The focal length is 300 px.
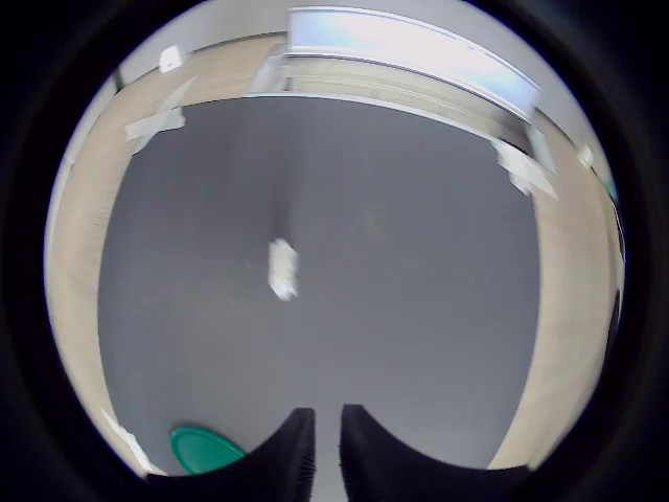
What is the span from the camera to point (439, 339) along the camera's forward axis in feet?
0.575

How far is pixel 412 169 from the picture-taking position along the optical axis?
0.200 m

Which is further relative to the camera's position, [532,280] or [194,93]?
[194,93]

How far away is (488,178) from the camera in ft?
0.672

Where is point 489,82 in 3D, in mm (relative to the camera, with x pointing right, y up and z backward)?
(185, 216, -224)

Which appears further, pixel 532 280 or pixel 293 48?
pixel 293 48

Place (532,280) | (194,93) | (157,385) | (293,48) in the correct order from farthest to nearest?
(293,48) > (194,93) > (532,280) > (157,385)

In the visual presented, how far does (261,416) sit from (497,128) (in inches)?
14.60

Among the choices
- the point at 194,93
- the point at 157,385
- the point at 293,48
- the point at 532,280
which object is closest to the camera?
the point at 157,385

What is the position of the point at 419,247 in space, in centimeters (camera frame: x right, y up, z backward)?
(5.3, 0.8, -18.8)

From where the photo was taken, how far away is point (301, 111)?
0.207 metres

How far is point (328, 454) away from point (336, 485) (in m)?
0.040

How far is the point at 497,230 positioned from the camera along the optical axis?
0.638 ft

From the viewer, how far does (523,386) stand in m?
0.168

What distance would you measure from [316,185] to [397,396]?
0.149 meters

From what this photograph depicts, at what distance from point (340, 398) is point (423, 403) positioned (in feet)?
0.186

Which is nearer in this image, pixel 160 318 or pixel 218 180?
pixel 160 318

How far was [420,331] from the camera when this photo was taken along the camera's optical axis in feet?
0.578

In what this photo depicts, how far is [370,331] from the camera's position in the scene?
0.175 m

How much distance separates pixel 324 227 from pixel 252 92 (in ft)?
0.500

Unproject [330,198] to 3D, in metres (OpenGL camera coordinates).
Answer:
(-0.004, 0.040, -0.191)

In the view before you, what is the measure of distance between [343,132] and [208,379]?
202 mm

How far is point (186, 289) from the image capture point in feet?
0.568
